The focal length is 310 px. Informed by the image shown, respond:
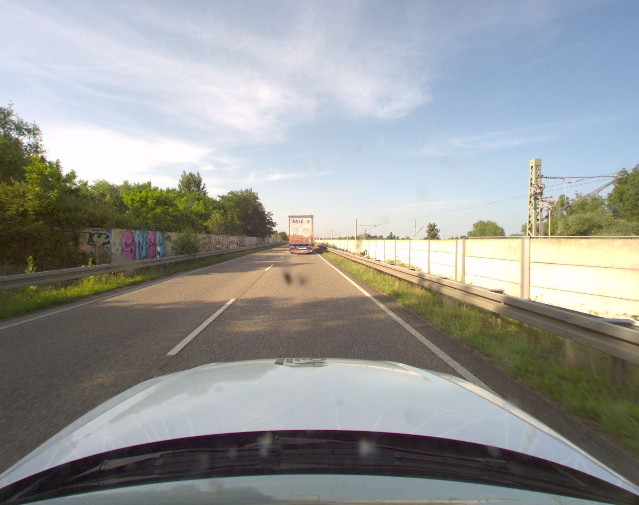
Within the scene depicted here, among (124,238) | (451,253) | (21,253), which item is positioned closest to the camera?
(21,253)

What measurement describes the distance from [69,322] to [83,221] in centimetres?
936

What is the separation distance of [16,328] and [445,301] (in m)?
8.32

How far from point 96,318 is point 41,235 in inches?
339

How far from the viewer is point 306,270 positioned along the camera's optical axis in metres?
15.8

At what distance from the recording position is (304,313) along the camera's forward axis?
21.4ft

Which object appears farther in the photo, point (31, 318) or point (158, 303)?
point (158, 303)

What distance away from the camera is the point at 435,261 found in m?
28.1

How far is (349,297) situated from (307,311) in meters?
2.05

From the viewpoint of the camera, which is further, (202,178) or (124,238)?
(202,178)

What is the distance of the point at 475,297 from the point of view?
5.52 m

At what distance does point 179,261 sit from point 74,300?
9795 millimetres

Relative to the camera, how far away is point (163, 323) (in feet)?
18.8

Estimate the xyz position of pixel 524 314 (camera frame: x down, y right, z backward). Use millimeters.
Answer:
(786, 2667, -4383)

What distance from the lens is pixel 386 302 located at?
7.80 m

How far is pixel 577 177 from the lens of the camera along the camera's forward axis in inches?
653

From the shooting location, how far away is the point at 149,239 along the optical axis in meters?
17.4

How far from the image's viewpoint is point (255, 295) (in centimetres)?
871

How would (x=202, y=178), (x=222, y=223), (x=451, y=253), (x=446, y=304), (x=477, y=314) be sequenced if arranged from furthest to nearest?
1. (x=202, y=178)
2. (x=222, y=223)
3. (x=451, y=253)
4. (x=446, y=304)
5. (x=477, y=314)

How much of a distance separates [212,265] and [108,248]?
21.7ft

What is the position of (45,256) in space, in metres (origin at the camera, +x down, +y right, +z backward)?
(0.17, -10.85, -11.61)

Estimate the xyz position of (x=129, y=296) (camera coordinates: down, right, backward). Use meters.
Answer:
(1.21, -5.41, -8.54)

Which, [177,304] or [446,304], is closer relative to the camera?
[446,304]
